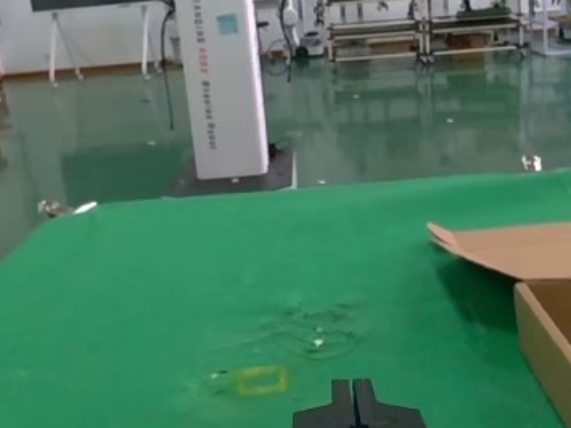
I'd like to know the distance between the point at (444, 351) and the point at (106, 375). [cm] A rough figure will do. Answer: 28 cm
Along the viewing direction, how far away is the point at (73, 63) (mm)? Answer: 6642 mm
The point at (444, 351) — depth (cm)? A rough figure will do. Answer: 52 cm
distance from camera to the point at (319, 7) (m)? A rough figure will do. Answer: 5.71 m
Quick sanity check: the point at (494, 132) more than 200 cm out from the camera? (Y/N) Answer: Y
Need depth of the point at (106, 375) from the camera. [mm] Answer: 538 mm
